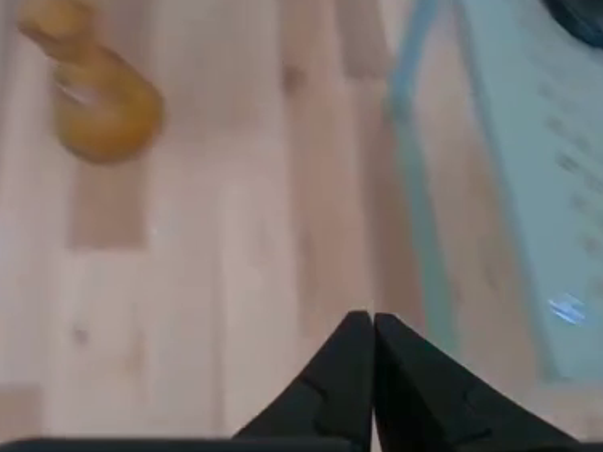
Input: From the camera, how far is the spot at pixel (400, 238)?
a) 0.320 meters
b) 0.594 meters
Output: a) 0.320 meters
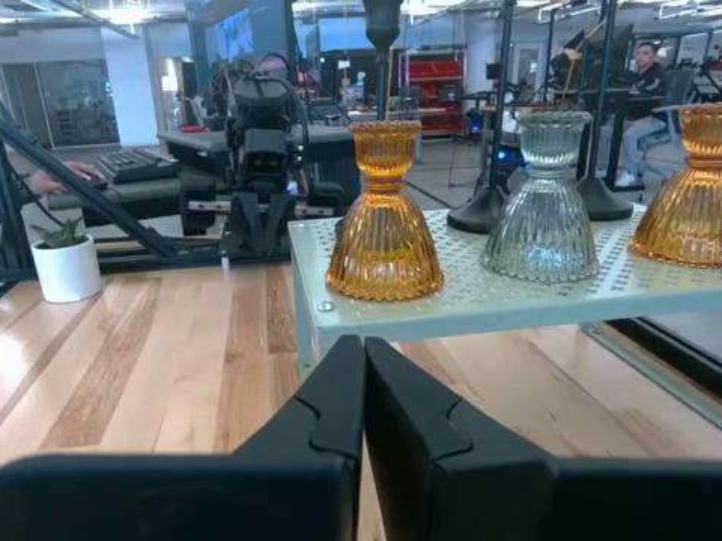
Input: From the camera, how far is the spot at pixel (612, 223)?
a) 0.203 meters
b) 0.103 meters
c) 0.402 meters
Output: c) 0.402 meters
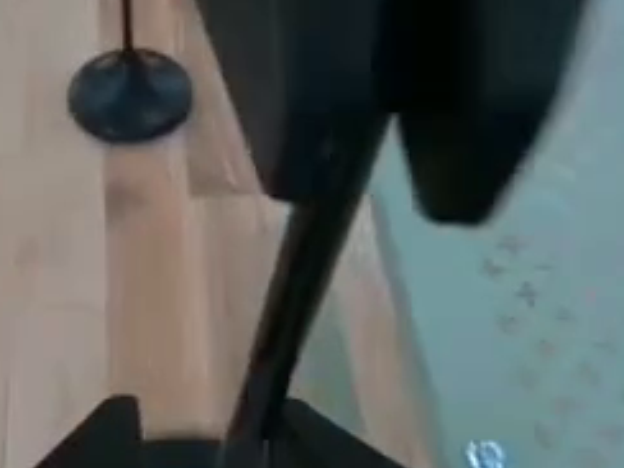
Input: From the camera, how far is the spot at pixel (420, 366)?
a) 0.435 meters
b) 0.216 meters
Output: b) 0.216 meters
